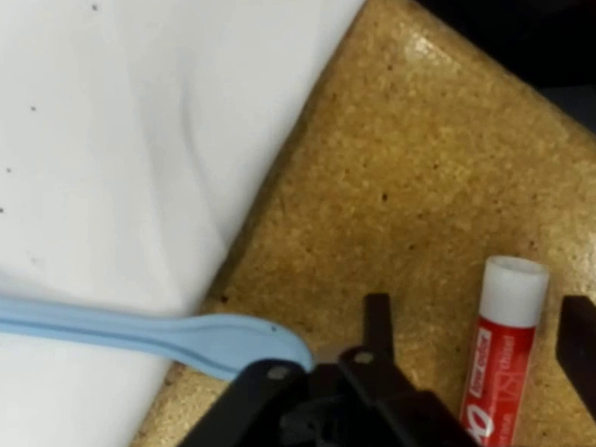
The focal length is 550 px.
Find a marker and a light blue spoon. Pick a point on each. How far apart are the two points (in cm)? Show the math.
Marker: pixel (508, 356), depth ~ 14.9 cm
Light blue spoon: pixel (110, 329), depth ~ 14.8 cm
Difference in the image plane ~ 10.7 cm
Depth difference = 14.9 - 14.8 = 0.1 cm
Straight-line distance = sqrt(difference in the image plane**2 + depth difference**2) = sqrt(10.7**2 + 0.1**2) = 10.7 cm
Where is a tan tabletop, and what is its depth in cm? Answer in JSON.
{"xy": [425, 160], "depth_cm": 14.9}
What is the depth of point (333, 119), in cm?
14.4
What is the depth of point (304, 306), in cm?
15.8
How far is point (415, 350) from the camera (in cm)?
16.5
